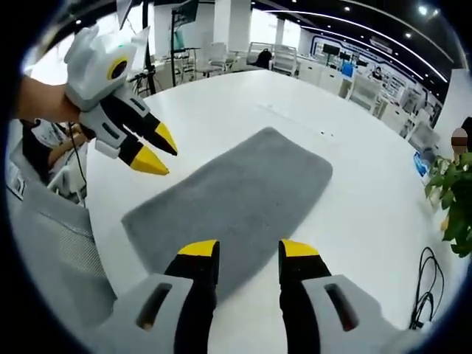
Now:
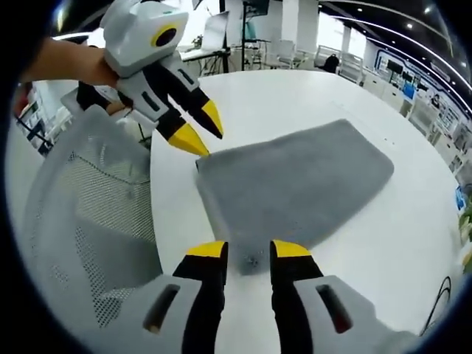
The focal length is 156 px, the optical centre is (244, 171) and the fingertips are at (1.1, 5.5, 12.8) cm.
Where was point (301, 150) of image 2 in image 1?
[234, 172]
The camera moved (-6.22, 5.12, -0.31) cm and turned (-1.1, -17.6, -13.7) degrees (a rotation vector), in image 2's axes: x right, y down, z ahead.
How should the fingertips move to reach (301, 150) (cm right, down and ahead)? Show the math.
Same point in image 1: (234, 172)
Lens distortion: too large to triangulate
Depth ~ 28.3 cm
Right of the camera ~ 10.9 cm
Down from the camera ~ -4.2 cm
Offset = (right, down, depth) - fingertips = (10.9, -4.2, 28.3) - (1.1, 5.5, 12.8) = (9.8, -9.7, 15.5) cm
If I closed now, would that point be between the fingertips? no
